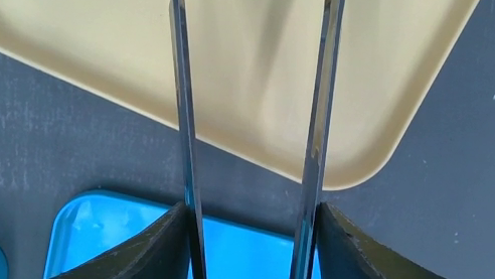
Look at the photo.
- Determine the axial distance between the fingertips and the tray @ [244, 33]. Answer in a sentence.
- Moving straight along its axis, the tool tip reaches the level of the tray @ [244, 33] after 9 centimeters.
